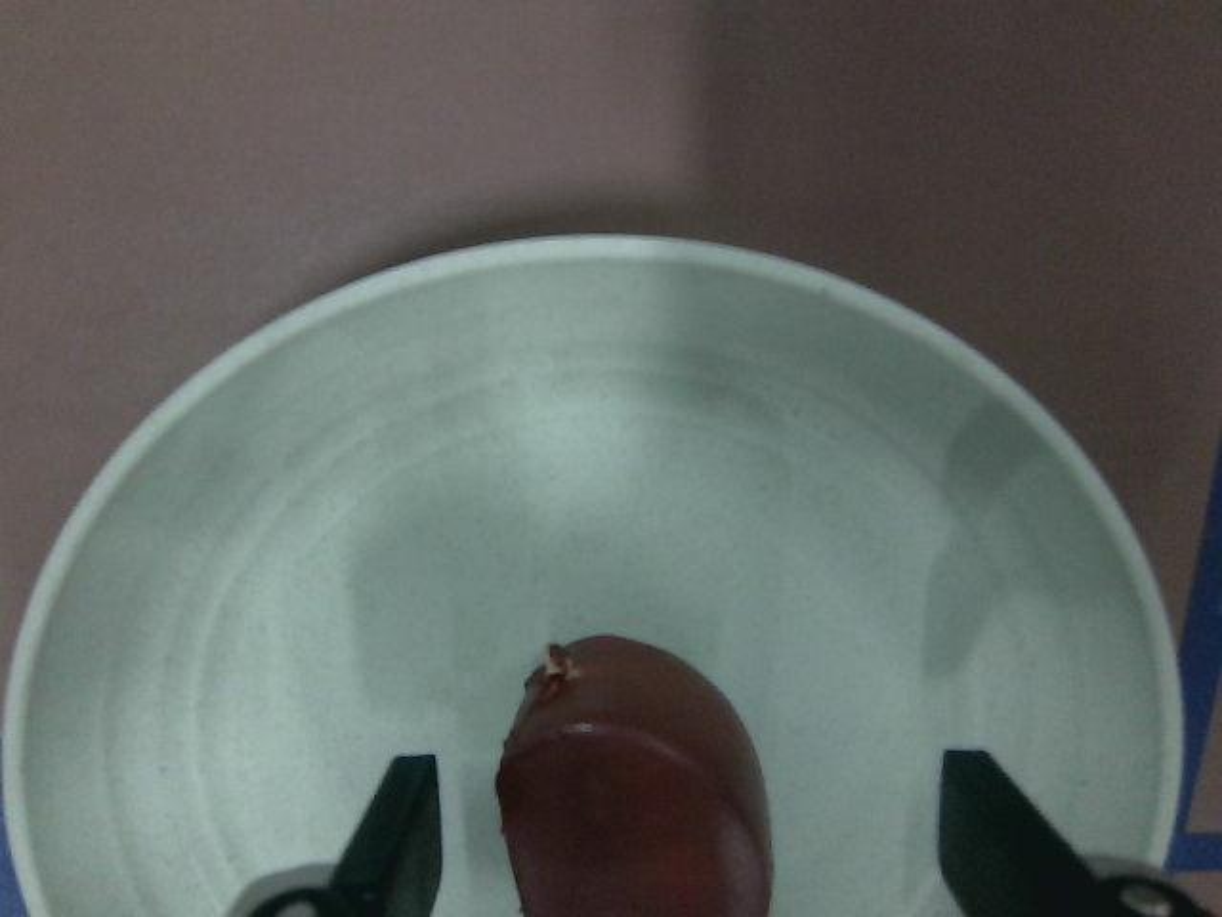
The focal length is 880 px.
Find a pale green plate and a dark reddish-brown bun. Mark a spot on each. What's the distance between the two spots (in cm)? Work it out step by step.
Pale green plate: pixel (575, 440), depth ≈ 15.6 cm
Dark reddish-brown bun: pixel (640, 784), depth ≈ 13.3 cm
Gap across the image ≈ 5.3 cm
Depth gap = 15.6 − 13.3 = 2.3 cm
Distance = √(gap across the image² + depth gap²) = √(5.3² + 2.3²) = 5.8 cm
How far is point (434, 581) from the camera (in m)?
0.162
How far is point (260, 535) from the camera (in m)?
0.155
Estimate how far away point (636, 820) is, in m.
0.134
